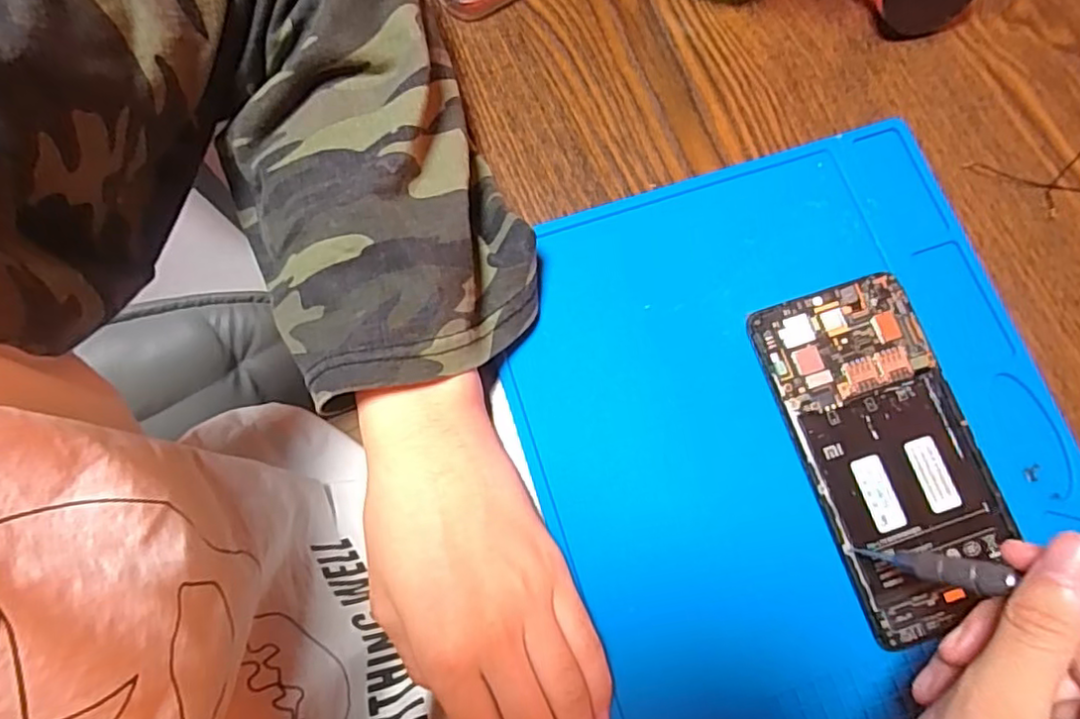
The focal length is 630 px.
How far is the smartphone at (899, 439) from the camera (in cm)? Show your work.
Opposite edges: (823, 289), (961, 621)
Real span across the view ≈ 15.5 cm
Apparent span = √((961 - 823)² + (621 - 289)²) = 360 px
Depth = focal length × real span / apparent span = 630 × 15.5 / 360 = 27.1 cm
